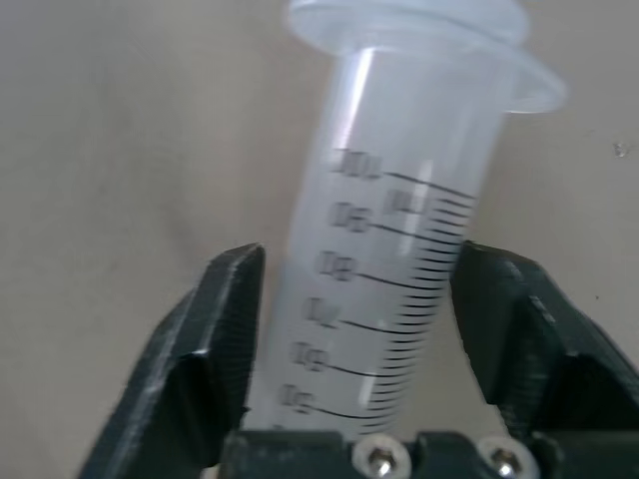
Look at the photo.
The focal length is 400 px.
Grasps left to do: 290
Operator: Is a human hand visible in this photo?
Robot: No, none is visible.
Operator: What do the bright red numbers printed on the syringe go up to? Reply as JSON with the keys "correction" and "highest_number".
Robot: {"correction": "The numbers are dark, not bright red", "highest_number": 100}
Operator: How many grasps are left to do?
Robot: There are 290 grasps left to do.
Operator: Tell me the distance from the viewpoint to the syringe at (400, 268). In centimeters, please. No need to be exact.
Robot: 8 cm
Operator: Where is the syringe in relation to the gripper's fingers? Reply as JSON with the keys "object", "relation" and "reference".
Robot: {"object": "syringe", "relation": "between", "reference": "gripper fingers"}
